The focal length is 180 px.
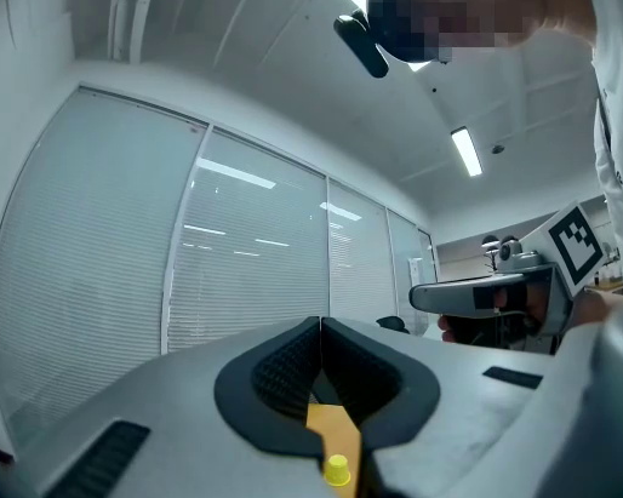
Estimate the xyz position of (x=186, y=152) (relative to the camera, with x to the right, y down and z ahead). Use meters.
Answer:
(-0.762, -0.563, 0.889)

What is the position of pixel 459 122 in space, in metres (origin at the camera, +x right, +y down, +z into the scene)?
(2.298, -1.912, 1.927)

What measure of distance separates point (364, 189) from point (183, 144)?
1.812 m

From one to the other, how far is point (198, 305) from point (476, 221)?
4485mm

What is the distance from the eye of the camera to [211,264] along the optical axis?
92.5 cm

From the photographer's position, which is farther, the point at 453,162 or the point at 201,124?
the point at 453,162

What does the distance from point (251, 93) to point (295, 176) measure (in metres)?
0.871

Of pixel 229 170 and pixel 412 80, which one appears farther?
pixel 412 80

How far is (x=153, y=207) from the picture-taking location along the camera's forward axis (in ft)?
2.515

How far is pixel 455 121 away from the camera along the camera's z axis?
1.933 meters

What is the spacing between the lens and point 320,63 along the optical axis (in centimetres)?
137.7

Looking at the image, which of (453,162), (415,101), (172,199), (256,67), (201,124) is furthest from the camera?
(453,162)

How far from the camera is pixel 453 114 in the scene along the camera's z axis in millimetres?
1825

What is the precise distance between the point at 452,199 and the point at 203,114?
4397 mm

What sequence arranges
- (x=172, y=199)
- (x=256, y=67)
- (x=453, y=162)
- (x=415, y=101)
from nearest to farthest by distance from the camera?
(x=172, y=199), (x=256, y=67), (x=415, y=101), (x=453, y=162)

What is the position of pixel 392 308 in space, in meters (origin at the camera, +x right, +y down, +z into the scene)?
(0.901, 0.687, 1.930)

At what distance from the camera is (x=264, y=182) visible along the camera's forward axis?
1207mm

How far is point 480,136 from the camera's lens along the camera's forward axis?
203.3 centimetres

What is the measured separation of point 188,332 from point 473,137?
13.947 feet

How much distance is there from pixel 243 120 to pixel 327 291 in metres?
1.474

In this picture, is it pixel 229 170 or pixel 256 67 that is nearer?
pixel 229 170

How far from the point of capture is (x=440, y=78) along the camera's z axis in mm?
1398

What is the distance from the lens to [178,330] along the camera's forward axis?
0.770m
